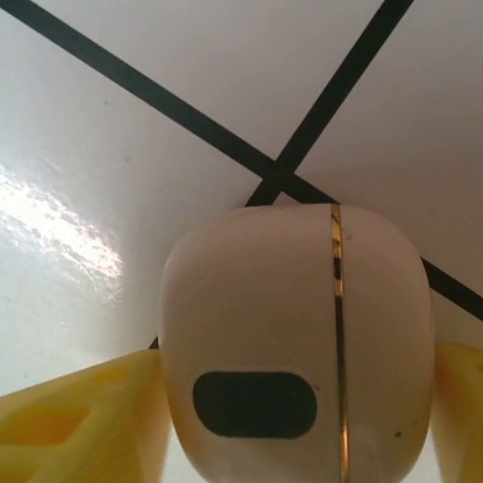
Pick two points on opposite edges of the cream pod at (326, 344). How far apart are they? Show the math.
True span ~ 4.2 cm
Edge pixels: (159, 344), (432, 344)
Apparent span = 432 - 159 = 273 px
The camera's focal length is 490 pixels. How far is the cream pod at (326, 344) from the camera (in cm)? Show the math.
Distance = focal length * true span / apparent span = 490 * 4.2 / 273 = 7.5 cm
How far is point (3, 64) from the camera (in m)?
0.084
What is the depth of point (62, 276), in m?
0.095
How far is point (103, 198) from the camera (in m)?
0.090
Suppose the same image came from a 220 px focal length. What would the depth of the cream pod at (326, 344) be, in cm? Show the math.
Distance = focal length * true span / apparent span = 220 * 4.2 / 273 = 3.4 cm
